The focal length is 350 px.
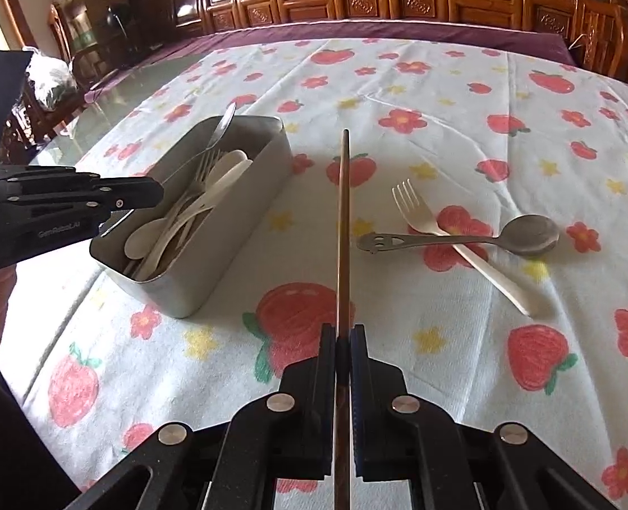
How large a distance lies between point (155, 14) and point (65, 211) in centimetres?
205.3

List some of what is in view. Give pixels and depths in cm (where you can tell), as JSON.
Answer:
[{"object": "white cloth", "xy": [513, 123], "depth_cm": 33.9}, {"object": "metal spoon", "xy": [528, 235], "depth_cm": 23.5}, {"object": "box", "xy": [254, 208], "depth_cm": 30.3}, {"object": "white plastic fork", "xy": [500, 281], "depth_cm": 22.4}, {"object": "brown wooden chopstick", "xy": [342, 219]}]

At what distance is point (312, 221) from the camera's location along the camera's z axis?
0.990 ft

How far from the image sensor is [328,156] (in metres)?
0.36

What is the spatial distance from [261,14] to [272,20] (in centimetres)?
6.5

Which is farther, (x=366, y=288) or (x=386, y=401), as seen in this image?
(x=366, y=288)

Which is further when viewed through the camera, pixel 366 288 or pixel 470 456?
pixel 366 288

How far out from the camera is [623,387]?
151mm

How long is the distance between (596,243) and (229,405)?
1.047 feet

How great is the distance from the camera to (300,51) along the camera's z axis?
1.966 ft

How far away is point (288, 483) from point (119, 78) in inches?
66.73

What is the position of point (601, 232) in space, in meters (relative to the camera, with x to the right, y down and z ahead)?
(0.253, -0.019, 0.227)

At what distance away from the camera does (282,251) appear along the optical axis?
28.8 cm

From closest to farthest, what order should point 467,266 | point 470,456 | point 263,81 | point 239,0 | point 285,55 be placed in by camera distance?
1. point 470,456
2. point 467,266
3. point 263,81
4. point 285,55
5. point 239,0

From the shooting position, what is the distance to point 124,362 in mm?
251

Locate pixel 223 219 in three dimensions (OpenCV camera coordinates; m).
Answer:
(-0.072, -0.028, 0.267)

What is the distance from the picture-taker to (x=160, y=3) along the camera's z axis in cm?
141.2

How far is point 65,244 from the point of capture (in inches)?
5.61
